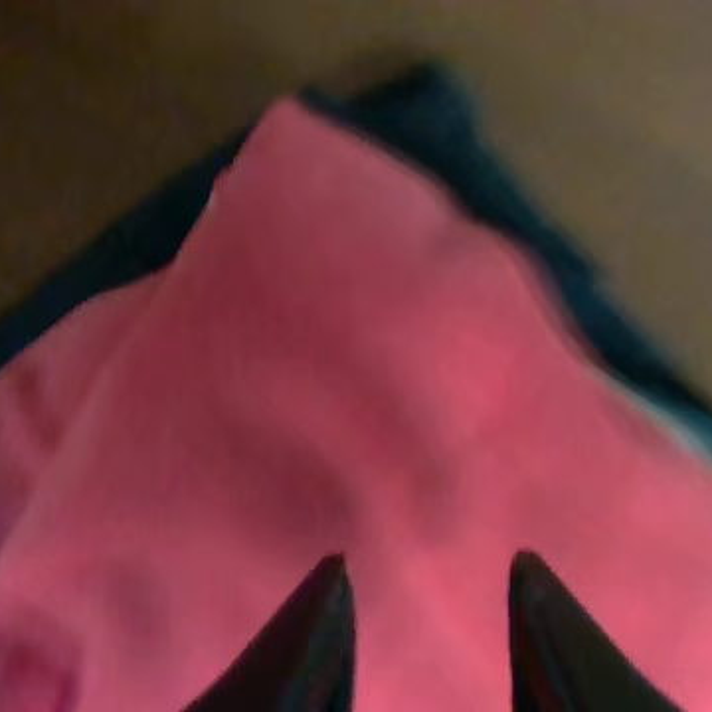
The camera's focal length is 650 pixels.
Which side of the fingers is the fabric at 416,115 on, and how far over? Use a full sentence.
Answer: Measured left/right from the fingertips, the fabric at 416,115 sits 9 mm left.
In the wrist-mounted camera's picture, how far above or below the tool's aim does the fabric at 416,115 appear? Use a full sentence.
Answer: According to the wrist camera, the fabric at 416,115 sits relative to the claw's center line at 42 mm up.
